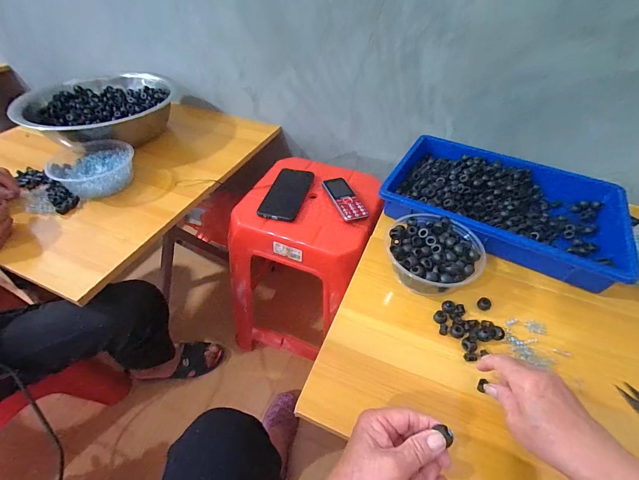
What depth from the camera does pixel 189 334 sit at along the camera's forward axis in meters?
0.917

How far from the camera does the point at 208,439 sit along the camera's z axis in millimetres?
393

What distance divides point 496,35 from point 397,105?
0.652ft

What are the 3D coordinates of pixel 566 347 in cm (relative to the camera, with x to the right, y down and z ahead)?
(32.0, 13.9, 39.8)

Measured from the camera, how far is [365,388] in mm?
368

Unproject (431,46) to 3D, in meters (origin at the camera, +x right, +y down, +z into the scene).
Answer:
(0.208, -0.360, 0.570)

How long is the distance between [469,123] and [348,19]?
0.318 meters

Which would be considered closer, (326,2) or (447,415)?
(447,415)

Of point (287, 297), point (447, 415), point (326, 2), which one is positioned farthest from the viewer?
point (287, 297)

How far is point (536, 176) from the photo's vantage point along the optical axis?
0.590 meters

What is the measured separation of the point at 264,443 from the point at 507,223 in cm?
51.9

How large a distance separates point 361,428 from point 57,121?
0.924 metres

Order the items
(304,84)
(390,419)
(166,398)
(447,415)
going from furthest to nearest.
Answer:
1. (166,398)
2. (304,84)
3. (447,415)
4. (390,419)

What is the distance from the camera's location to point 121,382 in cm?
79.9

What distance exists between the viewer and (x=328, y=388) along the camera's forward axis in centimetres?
36.1

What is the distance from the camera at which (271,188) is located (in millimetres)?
653

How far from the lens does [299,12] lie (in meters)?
0.619

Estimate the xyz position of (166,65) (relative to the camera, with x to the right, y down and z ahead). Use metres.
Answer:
(-0.420, -0.479, 0.843)

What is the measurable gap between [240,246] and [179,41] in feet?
1.878

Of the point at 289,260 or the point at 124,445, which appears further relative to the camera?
the point at 124,445

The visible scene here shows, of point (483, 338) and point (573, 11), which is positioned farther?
point (573, 11)

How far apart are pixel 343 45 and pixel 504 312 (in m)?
0.572

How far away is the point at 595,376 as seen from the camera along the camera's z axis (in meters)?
0.373
